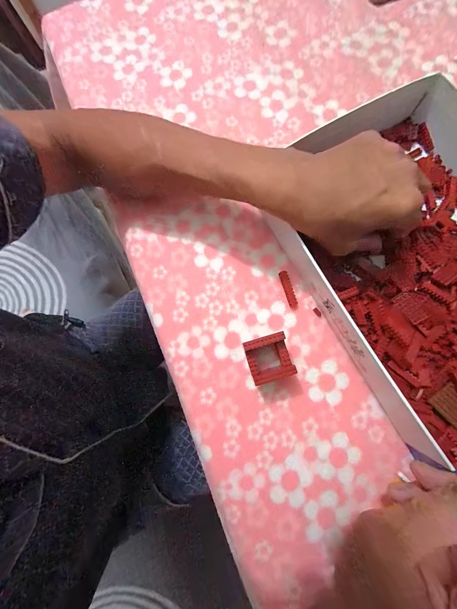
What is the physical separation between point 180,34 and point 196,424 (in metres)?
0.50

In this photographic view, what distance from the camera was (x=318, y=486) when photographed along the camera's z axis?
239mm

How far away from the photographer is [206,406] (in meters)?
0.25

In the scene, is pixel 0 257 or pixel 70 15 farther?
pixel 0 257

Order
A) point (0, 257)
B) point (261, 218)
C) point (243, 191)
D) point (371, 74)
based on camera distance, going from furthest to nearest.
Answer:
point (0, 257)
point (371, 74)
point (261, 218)
point (243, 191)

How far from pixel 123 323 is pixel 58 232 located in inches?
11.08

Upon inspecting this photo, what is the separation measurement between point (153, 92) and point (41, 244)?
41.6cm

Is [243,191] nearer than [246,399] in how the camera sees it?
Yes

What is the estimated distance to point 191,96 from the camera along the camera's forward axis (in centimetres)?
33.6

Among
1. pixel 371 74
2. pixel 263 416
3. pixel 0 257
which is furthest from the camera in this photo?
pixel 0 257

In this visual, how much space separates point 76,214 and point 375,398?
0.64 m

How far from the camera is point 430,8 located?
1.151ft

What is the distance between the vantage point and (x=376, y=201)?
0.19 meters

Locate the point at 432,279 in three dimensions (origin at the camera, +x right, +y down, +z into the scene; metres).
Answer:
(0.212, -0.026, 0.255)

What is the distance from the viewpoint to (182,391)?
25.7cm

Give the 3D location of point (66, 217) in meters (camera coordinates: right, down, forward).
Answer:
(-0.357, -0.191, 0.541)

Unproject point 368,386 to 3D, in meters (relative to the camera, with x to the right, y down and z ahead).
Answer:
(0.146, 0.086, 0.256)

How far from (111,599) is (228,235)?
0.69 meters

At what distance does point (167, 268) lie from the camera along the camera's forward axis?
11.20 inches

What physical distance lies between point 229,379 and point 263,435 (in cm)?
6.5

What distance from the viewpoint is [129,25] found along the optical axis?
35.4 centimetres

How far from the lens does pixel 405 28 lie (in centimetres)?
34.7

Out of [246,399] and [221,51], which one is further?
[221,51]
